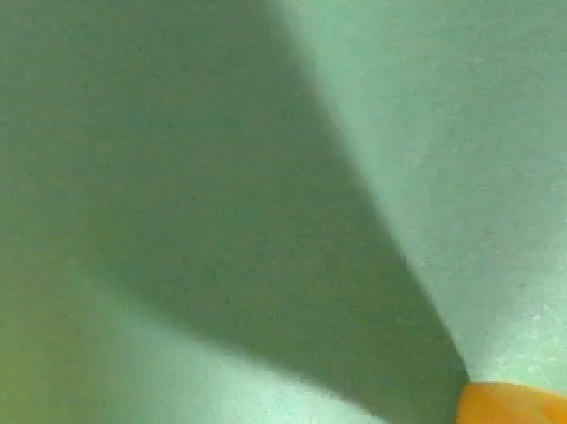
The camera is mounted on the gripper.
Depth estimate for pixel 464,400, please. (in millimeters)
98mm or so.
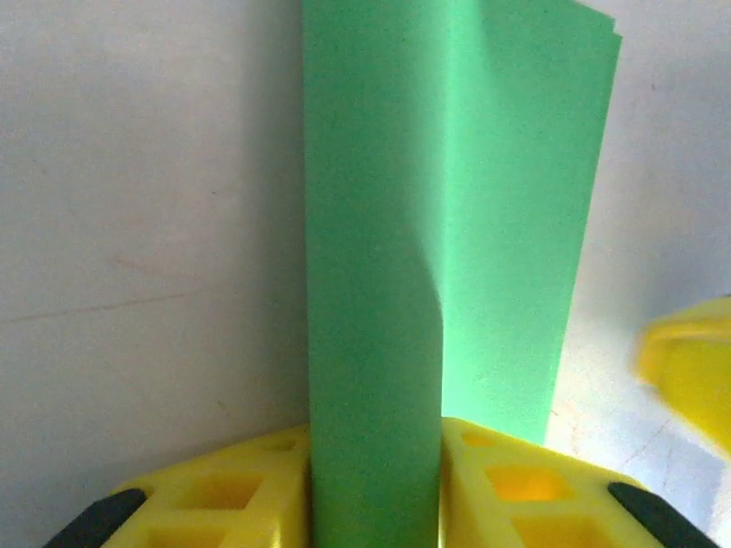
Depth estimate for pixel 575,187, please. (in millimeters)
112mm or so.
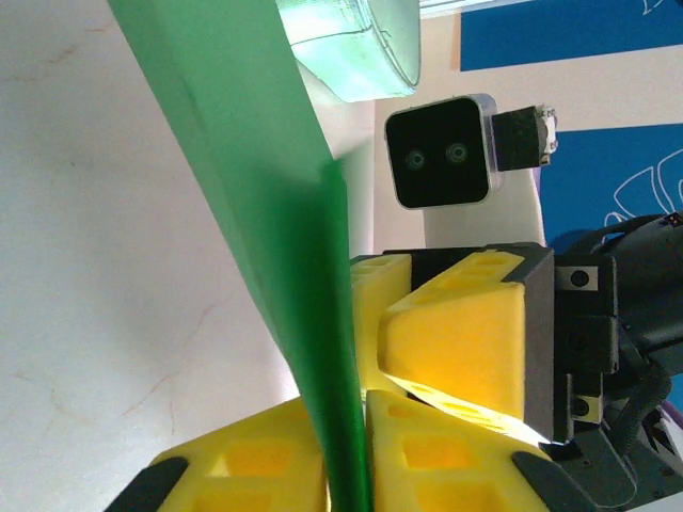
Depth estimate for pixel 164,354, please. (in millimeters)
250mm or so.
